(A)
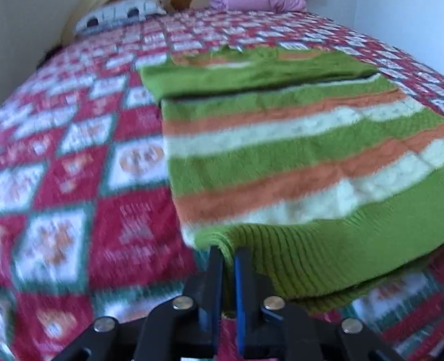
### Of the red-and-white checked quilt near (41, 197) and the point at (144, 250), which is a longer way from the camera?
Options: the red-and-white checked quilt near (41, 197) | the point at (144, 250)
the red-and-white checked quilt near (41, 197)

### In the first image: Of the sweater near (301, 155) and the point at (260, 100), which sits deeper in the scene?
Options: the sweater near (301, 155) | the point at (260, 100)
the point at (260, 100)

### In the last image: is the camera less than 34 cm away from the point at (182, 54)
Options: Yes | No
No

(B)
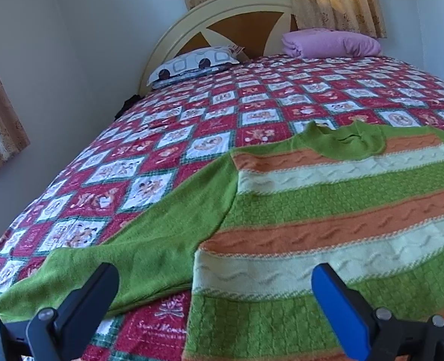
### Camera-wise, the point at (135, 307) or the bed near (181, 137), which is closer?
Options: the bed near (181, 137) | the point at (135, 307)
the point at (135, 307)

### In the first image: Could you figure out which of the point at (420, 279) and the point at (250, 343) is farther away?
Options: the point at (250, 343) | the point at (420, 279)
the point at (420, 279)

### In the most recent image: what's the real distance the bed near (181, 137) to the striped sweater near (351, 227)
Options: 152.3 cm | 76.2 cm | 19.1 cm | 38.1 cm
38.1 cm

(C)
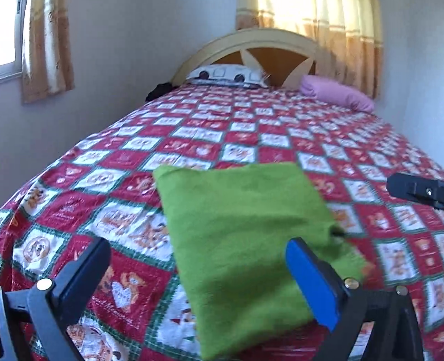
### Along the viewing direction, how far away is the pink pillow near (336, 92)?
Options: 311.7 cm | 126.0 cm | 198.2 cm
126.0 cm

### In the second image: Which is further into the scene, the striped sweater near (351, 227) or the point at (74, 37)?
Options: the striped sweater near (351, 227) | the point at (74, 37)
the point at (74, 37)

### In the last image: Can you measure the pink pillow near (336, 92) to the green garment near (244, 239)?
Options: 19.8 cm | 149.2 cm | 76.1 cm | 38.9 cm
149.2 cm

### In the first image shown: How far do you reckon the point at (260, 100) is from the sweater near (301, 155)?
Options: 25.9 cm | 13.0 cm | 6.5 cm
13.0 cm

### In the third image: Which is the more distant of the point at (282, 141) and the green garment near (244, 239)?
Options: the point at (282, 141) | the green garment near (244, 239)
the point at (282, 141)

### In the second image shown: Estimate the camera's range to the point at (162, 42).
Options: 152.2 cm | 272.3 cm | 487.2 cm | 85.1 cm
152.2 cm

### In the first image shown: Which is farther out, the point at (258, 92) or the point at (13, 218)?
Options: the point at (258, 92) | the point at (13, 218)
the point at (258, 92)

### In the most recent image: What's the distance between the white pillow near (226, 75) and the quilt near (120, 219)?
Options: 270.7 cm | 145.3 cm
145.3 cm

